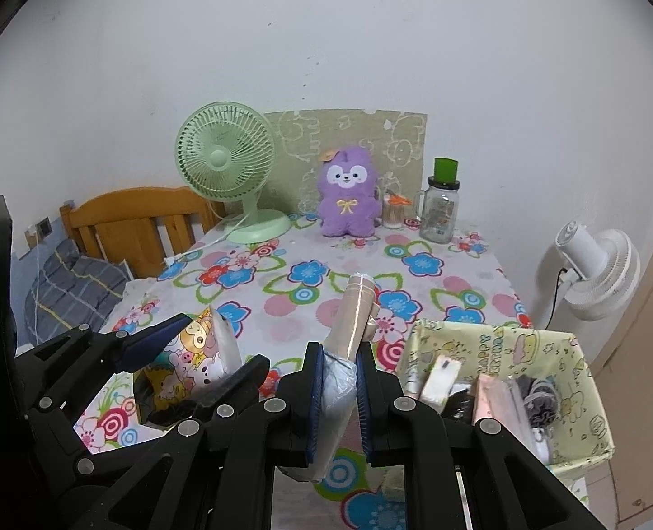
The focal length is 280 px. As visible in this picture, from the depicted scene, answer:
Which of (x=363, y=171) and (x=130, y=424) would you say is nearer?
(x=130, y=424)

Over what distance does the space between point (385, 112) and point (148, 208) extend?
78.3 cm

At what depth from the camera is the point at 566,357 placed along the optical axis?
0.671ft

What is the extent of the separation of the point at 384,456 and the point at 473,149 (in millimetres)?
730

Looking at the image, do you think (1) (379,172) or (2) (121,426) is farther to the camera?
(1) (379,172)

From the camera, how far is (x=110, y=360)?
4.04 inches

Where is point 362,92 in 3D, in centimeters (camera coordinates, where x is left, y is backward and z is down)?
(-8.3, -57.8, -41.9)

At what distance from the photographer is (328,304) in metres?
0.429

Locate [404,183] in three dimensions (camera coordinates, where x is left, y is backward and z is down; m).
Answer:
(-0.199, -0.680, -0.213)

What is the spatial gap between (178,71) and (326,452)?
2.989 ft

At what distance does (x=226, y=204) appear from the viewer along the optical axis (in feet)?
2.602

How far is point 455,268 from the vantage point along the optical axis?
0.504 metres

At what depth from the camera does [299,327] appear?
39.1 cm

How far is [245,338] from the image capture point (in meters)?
0.373

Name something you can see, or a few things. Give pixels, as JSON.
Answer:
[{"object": "yellow paper-lined box", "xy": [584, 369]}]

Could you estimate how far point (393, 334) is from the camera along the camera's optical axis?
0.368 meters

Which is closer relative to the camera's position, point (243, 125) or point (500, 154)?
point (243, 125)

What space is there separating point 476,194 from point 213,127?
64.9 centimetres
